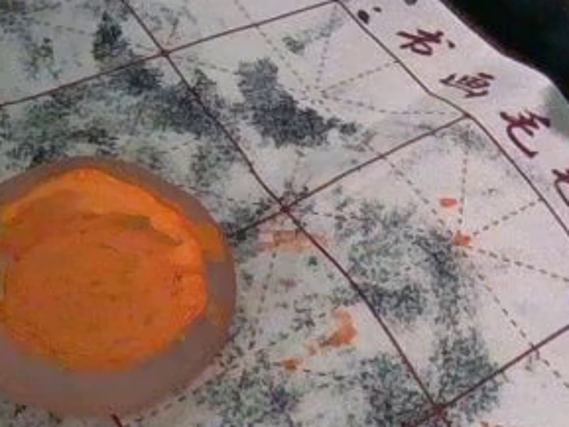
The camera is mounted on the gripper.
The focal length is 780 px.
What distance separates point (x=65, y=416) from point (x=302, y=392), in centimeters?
Approx. 7.9 centimeters.
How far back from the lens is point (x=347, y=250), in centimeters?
Approx. 30.0 centimeters.
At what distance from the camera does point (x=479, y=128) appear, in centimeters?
Approx. 34.7 centimeters.
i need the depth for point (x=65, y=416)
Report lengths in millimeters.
Approx. 249 millimeters.
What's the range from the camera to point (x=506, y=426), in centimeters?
Approx. 27.0 centimeters.
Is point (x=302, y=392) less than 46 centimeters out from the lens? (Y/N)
Y.
